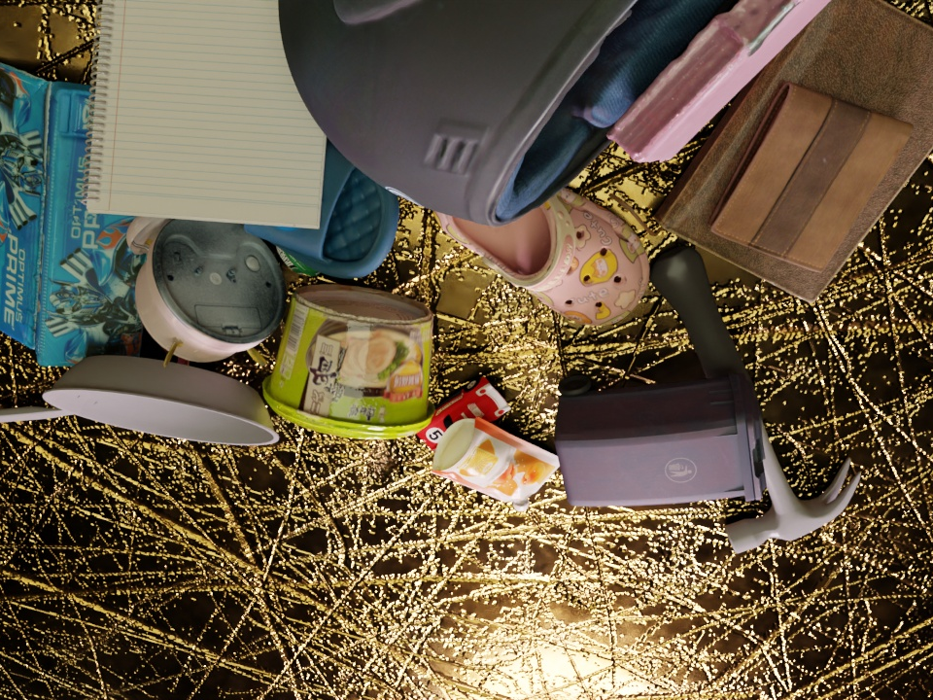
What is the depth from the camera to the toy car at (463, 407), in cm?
81.7
